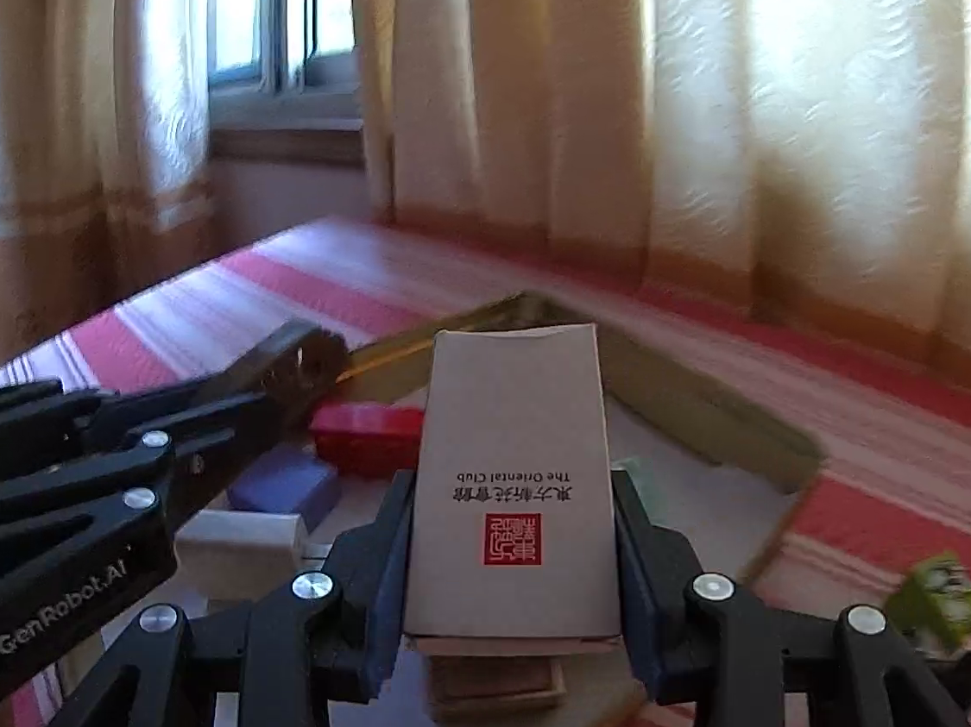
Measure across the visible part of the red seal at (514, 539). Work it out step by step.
Actual span: about 1.1 cm
Edge pixels: (484, 539), (541, 539)
Apparent span = 541 - 484 = 57 px
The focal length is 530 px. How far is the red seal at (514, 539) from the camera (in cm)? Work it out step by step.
Distance from the camera = focal length * actual span / apparent span = 530 * 1.1 / 57 = 10.2 cm
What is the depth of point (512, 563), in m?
0.095
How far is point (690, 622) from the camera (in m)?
0.073
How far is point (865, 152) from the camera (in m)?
0.294
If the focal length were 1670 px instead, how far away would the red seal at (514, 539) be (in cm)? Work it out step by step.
Distance from the camera = focal length * actual span / apparent span = 1670 * 1.1 / 57 = 32.2 cm
